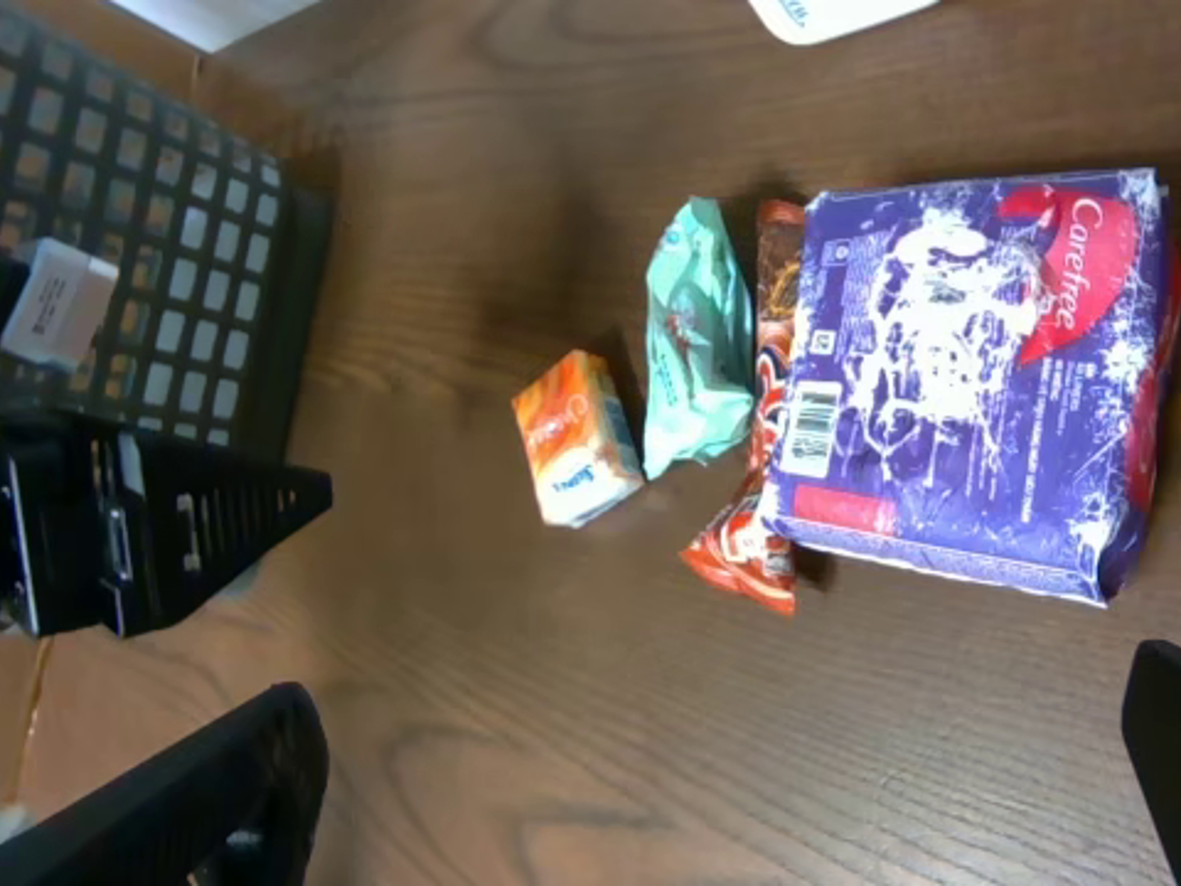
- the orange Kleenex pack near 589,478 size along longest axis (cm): 7.5
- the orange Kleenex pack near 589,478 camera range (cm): 37.1
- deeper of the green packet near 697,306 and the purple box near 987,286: green packet
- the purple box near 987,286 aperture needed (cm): 11.4
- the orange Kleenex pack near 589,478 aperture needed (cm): 5.3
